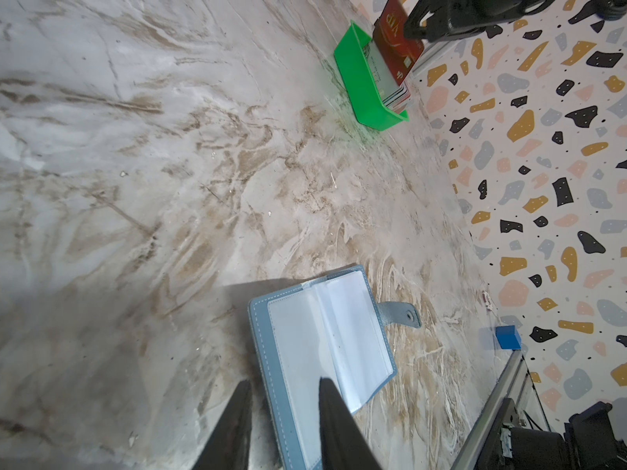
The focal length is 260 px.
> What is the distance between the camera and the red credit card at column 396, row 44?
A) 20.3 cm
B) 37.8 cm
B
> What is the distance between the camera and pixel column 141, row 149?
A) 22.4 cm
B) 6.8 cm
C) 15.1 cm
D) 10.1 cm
C
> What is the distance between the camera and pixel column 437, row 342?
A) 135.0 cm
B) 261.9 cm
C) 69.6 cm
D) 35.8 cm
D
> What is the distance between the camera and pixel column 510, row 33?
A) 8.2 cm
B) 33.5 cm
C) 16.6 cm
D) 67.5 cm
D
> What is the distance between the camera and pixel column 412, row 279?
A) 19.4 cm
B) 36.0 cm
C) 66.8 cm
B
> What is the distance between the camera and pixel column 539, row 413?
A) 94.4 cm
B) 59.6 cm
B
